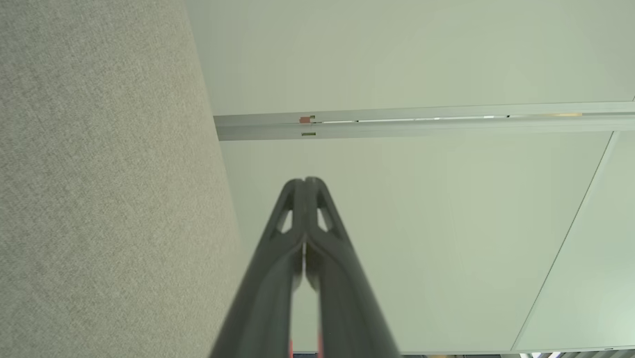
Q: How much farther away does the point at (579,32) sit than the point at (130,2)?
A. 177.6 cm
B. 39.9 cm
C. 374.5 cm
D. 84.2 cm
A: B.
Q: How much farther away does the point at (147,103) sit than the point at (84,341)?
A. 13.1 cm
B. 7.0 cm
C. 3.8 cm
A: B.
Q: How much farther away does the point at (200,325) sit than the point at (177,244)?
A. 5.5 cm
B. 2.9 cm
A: A.
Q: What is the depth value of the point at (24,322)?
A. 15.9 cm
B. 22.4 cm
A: A.
